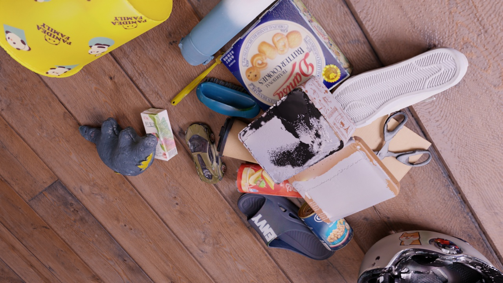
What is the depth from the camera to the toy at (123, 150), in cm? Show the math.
Edge pixels: (78, 128), (154, 159)
Real span parallel to the image plane: about 20.0 cm
Span in the image = sqrt((154 - 78)^2 + (159 - 128)^2) = 82 px
Focal length: about 360 px
Depth = focal length * real span / span in the image = 360 * 20.0 / 82 = 87.8 cm
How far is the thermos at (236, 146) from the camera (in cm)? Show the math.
Edge pixels: (237, 117), (237, 159)
Real span parallel to the image plane: about 8.9 cm
Span in the image = 159 - 117 = 42 px
Depth = focal length * real span / span in the image = 360 * 8.9 / 42 = 76.3 cm
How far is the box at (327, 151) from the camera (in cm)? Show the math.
Edge pixels: (277, 101), (363, 210)
Real span parallel to the image plane: about 25.3 cm
Span in the image = sqrt((363 - 277)^2 + (210 - 101)^2) = 139 px
Depth = focal length * real span / span in the image = 360 * 25.3 / 139 = 65.5 cm
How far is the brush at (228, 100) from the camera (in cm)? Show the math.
Edge pixels: (196, 88), (260, 110)
Real span parallel to the image plane: about 13.9 cm
Span in the image = sqrt((260 - 196)^2 + (110 - 88)^2) = 68 px
Depth = focal length * real span / span in the image = 360 * 13.9 / 68 = 73.6 cm
